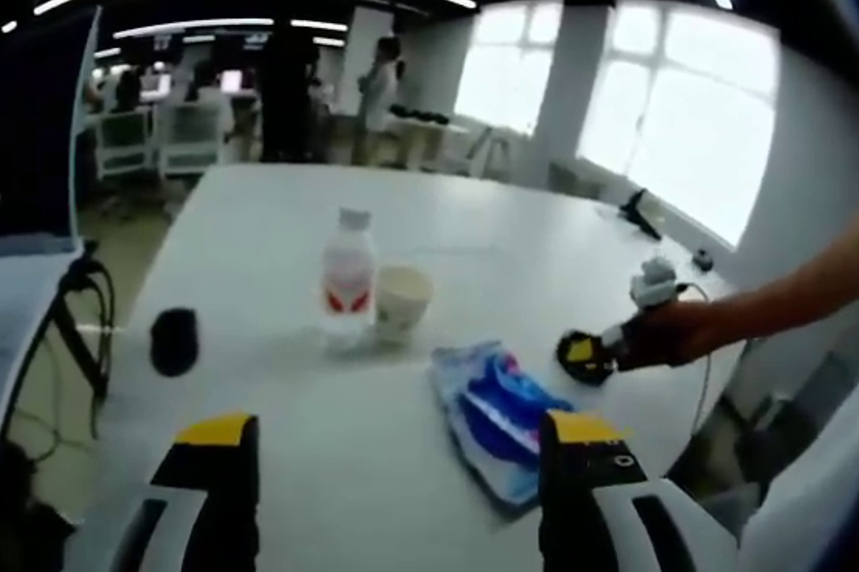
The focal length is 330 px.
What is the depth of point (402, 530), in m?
0.219
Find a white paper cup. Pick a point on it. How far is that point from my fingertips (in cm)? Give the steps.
Where the fingertips would meet: at (393, 402), depth ≈ 12.4 cm
White paper cup: at (405, 290), depth ≈ 38.5 cm
Forward = object depth - fingertip depth = 38.5 - 12.4 = 26.1 cm
Right of the fingertips ≈ 0.8 cm
Down from the fingertips ≈ -3.3 cm
Straight-line distance = √(forward² + right² + down²) = √(26.1² + 0.8² + (-3.3)²) = 26.3 cm
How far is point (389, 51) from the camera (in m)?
2.247
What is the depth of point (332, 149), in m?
2.968
